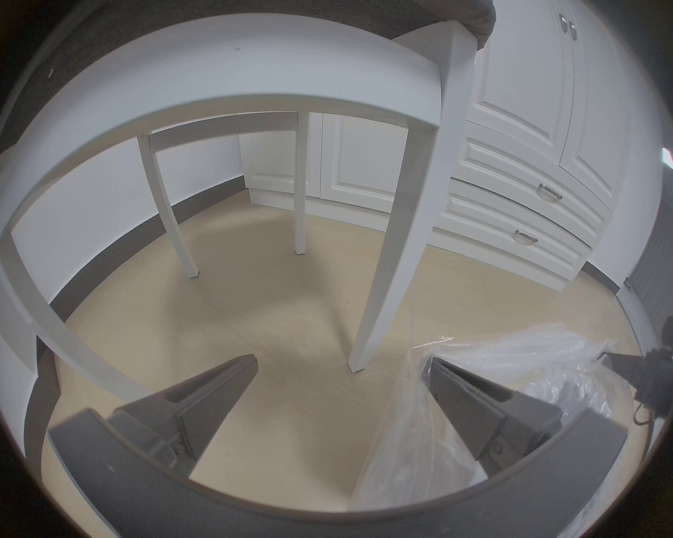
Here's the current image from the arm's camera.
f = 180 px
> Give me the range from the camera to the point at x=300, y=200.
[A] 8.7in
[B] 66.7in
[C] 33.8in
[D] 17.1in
D
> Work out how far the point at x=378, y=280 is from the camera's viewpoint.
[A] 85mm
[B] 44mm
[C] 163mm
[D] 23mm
C
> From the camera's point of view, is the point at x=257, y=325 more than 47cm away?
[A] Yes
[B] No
B
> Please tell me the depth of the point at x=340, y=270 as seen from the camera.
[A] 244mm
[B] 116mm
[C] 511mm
C
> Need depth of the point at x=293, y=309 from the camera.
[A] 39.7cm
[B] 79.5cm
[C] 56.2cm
A
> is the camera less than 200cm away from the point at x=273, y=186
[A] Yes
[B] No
A
